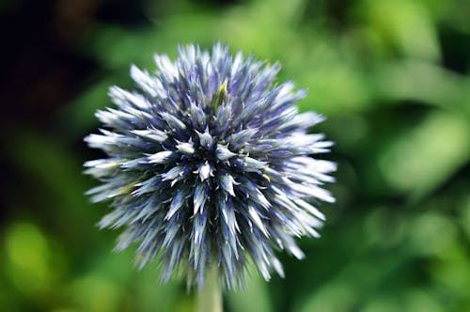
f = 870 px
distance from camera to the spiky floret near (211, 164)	13.8 centimeters
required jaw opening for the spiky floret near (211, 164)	4.1 centimeters
